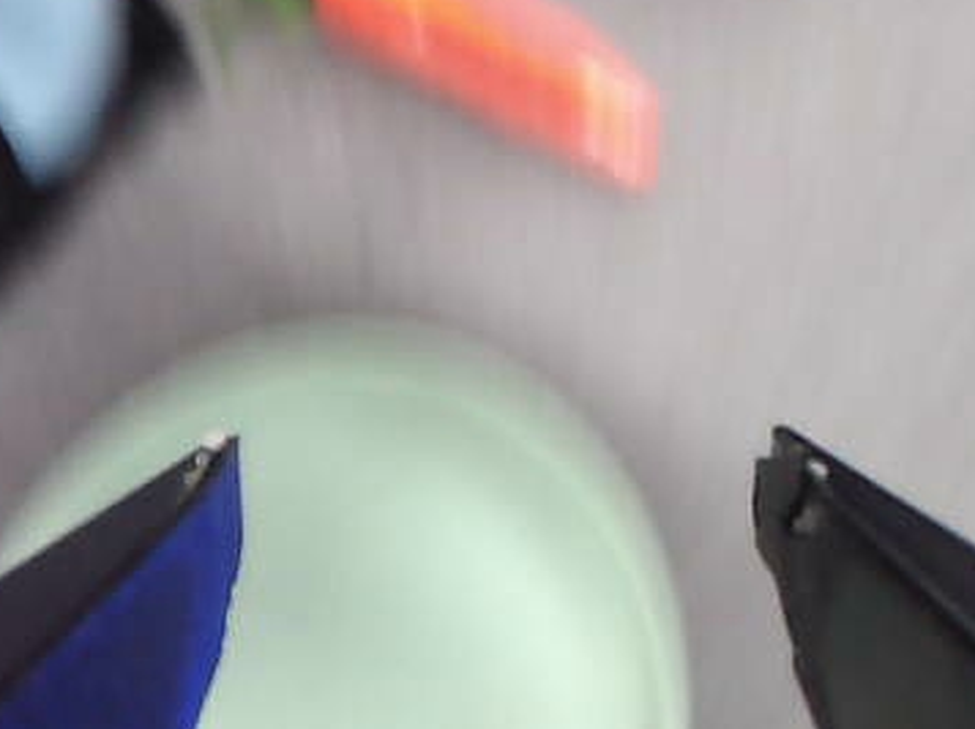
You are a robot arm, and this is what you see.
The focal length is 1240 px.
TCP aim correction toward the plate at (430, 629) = left: 1 inch, down: 6 inches
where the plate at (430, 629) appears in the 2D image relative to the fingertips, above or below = below
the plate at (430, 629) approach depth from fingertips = 7 inches
